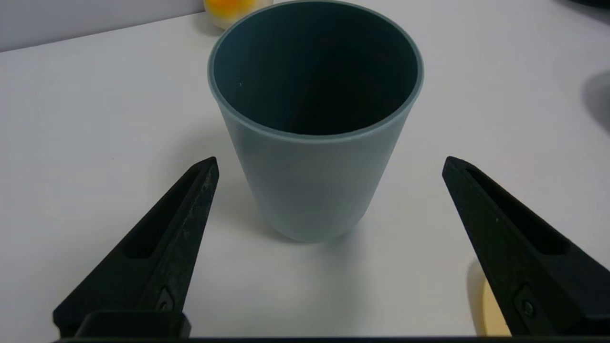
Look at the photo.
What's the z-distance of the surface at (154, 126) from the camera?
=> 23.2 centimetres
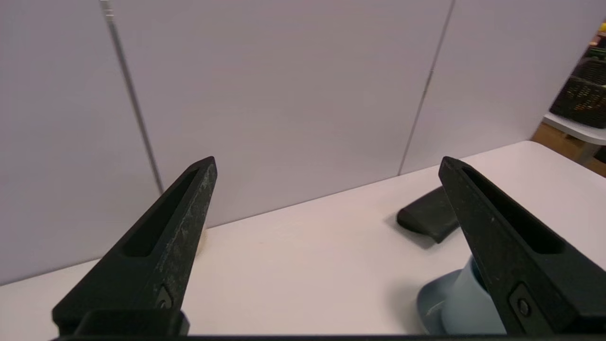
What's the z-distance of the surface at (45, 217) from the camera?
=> 35.5 centimetres
